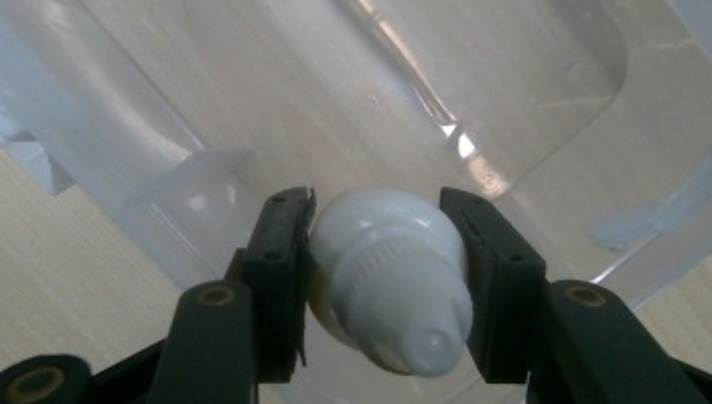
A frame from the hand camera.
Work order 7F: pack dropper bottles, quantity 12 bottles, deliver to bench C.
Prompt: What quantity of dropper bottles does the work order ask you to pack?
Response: The work order asks for 12 bottles.

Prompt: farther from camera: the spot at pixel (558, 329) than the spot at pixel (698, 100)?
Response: no

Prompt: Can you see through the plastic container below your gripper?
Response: Yes, it's see-through.

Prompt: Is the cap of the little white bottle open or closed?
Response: Closed

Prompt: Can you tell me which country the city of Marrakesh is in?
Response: Marrakesh is in Morocco.

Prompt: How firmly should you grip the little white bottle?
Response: Hold it just firmly enough that it doesn't slip, without squeezing its sides in.

